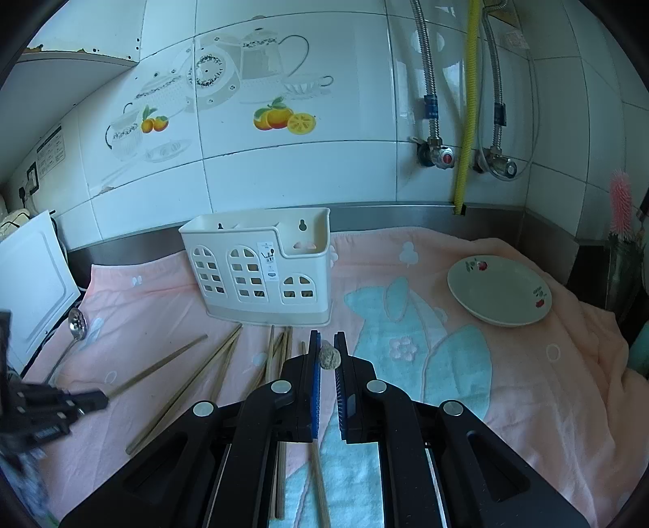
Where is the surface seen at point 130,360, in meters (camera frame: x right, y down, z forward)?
(-0.284, 0.123, 0.269)

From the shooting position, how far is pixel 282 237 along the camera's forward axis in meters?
0.327

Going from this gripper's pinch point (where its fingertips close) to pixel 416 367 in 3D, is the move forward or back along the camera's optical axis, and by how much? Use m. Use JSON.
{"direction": "forward", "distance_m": 0.129}

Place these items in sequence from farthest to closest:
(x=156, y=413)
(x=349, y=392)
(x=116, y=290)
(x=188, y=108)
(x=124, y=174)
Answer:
1. (x=116, y=290)
2. (x=124, y=174)
3. (x=188, y=108)
4. (x=156, y=413)
5. (x=349, y=392)

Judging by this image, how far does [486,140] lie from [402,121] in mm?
165

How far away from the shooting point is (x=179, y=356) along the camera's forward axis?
0.929 ft

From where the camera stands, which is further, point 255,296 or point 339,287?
point 339,287

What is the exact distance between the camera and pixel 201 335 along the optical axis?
32.0 centimetres

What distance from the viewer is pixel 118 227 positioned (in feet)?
1.341

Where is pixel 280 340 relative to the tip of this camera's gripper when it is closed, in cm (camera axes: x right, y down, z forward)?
(-5.6, 4.6, 17.9)

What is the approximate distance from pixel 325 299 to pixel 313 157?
23.2cm

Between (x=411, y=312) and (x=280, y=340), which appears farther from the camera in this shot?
(x=411, y=312)

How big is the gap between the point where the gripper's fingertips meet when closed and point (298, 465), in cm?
13.9

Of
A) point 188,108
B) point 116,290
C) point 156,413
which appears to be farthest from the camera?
point 116,290

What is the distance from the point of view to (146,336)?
0.311m

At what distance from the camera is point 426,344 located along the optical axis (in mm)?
288

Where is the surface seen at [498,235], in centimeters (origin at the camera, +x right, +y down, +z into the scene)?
(35.8, -8.4, 41.8)

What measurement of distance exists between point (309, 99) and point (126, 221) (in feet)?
1.447

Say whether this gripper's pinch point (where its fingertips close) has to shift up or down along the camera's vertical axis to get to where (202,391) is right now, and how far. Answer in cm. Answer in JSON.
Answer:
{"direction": "down", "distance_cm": 9.5}

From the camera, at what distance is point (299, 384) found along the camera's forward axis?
2.99 inches

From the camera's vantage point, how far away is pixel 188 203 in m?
0.402

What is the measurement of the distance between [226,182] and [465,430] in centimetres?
44.5

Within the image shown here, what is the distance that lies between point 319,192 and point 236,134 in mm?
175

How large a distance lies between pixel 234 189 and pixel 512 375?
0.498 metres

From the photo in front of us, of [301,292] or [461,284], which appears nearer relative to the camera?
[301,292]

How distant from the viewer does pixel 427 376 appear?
245 millimetres

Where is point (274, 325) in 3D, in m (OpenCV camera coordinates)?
(-0.068, 0.066, 0.333)
